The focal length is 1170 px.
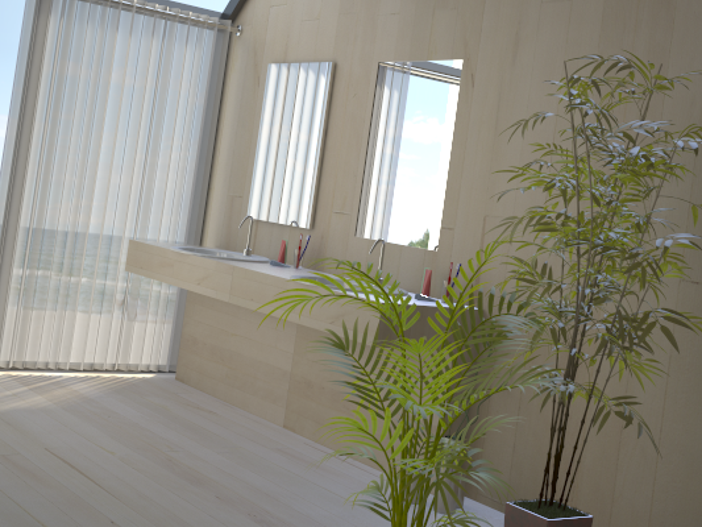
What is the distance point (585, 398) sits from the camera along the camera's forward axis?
13.3 ft

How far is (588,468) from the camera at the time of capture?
436cm

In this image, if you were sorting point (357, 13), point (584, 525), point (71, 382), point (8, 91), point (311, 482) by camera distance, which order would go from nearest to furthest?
1. point (584, 525)
2. point (311, 482)
3. point (357, 13)
4. point (71, 382)
5. point (8, 91)

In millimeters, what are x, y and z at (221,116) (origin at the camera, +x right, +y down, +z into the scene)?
(-765, -876, 6958)

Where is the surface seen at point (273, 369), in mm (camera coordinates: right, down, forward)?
(-386, 528, 5984)

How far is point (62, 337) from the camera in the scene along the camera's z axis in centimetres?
657

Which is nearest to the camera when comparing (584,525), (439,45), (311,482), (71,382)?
(584,525)

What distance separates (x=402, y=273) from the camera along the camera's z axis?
539 centimetres

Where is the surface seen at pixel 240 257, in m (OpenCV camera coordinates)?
(-0.58, -0.04, 6.26)

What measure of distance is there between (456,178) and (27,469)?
2.10 metres

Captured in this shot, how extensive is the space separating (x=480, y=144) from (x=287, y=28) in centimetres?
186

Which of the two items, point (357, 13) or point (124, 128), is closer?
point (357, 13)

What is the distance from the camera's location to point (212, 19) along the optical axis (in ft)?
22.3

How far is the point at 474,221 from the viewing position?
5.00 meters

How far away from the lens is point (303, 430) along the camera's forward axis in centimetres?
571

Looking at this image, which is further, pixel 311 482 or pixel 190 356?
pixel 190 356

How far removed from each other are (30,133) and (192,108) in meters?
0.95

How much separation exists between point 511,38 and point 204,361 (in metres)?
2.70

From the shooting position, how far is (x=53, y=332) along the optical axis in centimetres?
654

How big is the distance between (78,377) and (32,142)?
1296mm

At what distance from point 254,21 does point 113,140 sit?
3.47 feet

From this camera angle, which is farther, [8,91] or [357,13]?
[8,91]

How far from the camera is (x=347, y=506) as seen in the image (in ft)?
14.9
